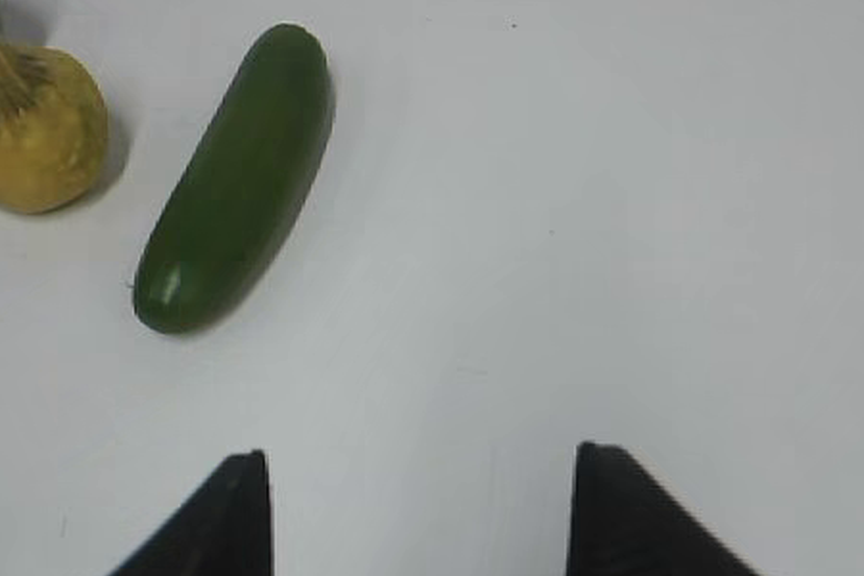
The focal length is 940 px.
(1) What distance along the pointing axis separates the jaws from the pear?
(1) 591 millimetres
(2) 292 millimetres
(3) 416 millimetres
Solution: (2)
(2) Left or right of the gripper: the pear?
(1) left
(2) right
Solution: (1)
